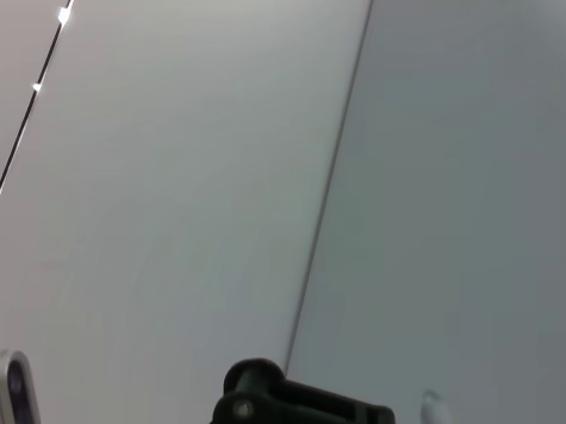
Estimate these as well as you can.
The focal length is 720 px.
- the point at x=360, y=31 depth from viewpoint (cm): 94.6
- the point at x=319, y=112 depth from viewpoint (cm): 90.2
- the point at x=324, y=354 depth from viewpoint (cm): 79.6
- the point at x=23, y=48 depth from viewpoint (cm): 74.0
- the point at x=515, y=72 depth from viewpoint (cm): 72.7
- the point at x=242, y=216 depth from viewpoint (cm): 83.4
